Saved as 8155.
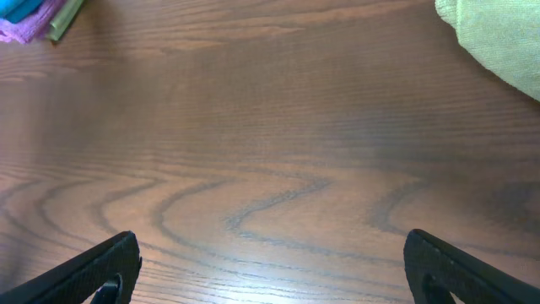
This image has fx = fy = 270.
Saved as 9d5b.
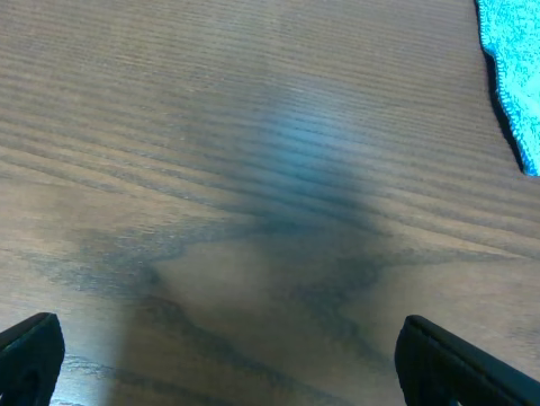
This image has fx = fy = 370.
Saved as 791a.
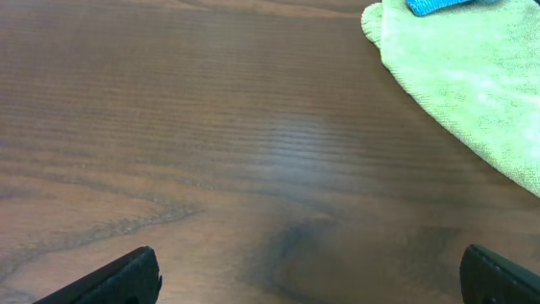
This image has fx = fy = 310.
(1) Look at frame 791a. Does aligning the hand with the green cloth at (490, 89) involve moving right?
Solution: Yes.
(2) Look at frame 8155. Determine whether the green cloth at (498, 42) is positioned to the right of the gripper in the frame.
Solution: Yes.
